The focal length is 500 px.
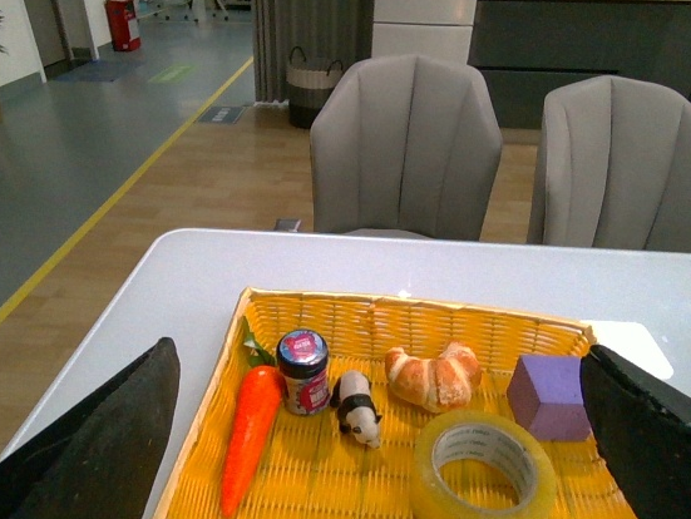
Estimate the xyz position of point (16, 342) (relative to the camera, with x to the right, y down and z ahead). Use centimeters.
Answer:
(-106.5, 27.0, 157.6)

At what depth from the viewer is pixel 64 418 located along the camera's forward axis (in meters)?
0.075

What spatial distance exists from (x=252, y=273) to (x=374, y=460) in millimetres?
355

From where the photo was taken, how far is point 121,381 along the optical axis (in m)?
0.082

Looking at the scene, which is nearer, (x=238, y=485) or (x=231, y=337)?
(x=238, y=485)

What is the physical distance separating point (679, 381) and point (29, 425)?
683 mm

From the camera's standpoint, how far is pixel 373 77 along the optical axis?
3.389 feet

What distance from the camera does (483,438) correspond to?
1.442ft

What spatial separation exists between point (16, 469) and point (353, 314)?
19.30 inches

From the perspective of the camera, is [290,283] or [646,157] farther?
[646,157]

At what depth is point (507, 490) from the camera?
1.428 feet

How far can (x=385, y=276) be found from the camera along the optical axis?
28.92 inches

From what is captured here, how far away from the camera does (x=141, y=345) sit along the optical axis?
1.938ft

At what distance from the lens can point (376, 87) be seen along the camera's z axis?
1039mm

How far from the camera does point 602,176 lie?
1.035 meters

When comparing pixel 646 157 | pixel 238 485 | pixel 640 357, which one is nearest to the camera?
pixel 238 485

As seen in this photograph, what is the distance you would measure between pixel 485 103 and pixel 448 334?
0.629 metres

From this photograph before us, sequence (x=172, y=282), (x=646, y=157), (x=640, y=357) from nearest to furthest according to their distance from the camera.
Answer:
(x=640, y=357) → (x=172, y=282) → (x=646, y=157)

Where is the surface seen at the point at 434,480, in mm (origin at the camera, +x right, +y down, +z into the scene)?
(68, 170, 386)

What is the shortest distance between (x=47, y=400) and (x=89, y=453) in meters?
0.536

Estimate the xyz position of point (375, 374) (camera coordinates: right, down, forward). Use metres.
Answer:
(0.032, 0.123, 0.542)

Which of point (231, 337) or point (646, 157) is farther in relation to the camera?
point (646, 157)

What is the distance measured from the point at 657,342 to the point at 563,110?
54.5 cm
